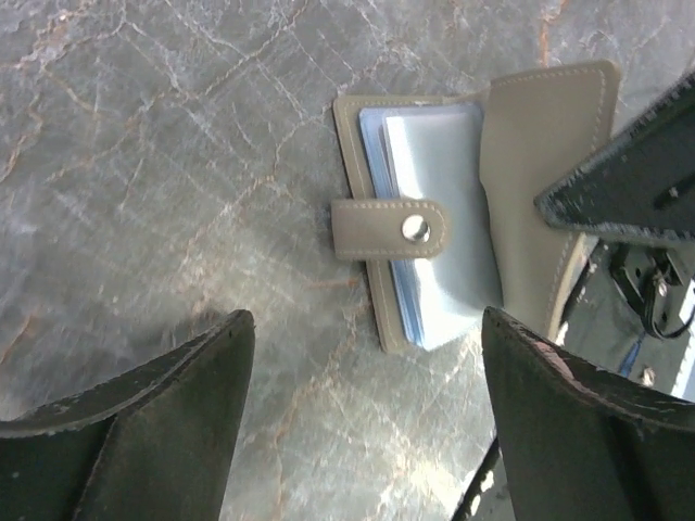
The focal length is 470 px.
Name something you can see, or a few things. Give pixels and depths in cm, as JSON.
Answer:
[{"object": "holder", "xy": [447, 174], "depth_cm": 19.0}, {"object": "strap", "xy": [371, 228], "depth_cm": 16.7}]

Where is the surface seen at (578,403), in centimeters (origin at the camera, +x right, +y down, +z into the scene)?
(3.9, 2.4, 7.6)

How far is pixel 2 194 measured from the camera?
0.132 meters

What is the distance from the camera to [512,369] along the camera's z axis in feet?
0.368

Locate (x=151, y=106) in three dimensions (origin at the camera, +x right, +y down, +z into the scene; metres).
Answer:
(-0.062, -0.049, 0.153)

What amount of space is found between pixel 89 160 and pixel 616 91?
0.162 meters

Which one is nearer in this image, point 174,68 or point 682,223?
point 682,223

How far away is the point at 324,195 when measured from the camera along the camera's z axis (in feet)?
0.596

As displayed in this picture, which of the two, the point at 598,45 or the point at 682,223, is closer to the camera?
the point at 682,223

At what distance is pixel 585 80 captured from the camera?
5.84 inches

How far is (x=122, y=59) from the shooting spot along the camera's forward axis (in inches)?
5.88

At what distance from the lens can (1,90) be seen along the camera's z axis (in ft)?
0.438

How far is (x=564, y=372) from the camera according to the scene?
0.089 meters

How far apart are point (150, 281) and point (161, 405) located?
7.4cm

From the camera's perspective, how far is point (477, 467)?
0.689 feet

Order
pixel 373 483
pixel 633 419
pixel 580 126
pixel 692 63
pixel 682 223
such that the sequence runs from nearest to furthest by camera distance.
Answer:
1. pixel 633 419
2. pixel 682 223
3. pixel 580 126
4. pixel 373 483
5. pixel 692 63

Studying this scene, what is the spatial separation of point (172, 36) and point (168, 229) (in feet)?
0.212

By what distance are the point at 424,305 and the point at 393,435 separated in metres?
0.055
